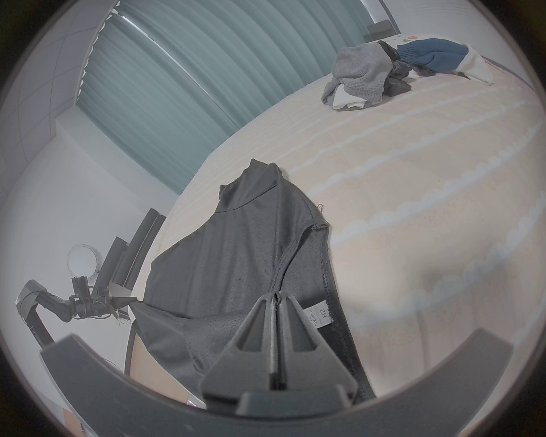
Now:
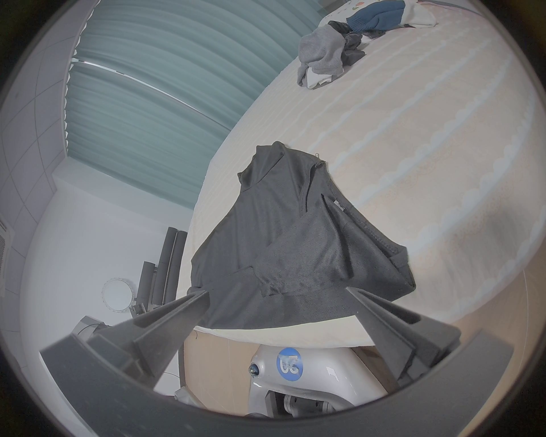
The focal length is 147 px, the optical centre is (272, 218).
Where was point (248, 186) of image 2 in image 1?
[225, 207]
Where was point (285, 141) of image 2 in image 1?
[284, 166]
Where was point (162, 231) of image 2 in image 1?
[144, 210]
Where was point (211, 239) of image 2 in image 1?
[174, 250]
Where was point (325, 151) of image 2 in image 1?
[334, 206]
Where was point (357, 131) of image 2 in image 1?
[390, 193]
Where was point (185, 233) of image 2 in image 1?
[163, 221]
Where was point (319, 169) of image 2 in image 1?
[317, 233]
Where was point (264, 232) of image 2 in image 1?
[221, 285]
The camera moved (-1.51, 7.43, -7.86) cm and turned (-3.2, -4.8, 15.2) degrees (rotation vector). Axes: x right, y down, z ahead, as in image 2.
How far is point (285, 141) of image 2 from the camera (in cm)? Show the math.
In image 1: (284, 166)
Lens distortion: too large to triangulate
Depth by eye ~ 35.7 cm
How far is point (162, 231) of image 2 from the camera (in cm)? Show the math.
In image 1: (144, 210)
Lens distortion: too large to triangulate
Depth by eye ~ 205.8 cm
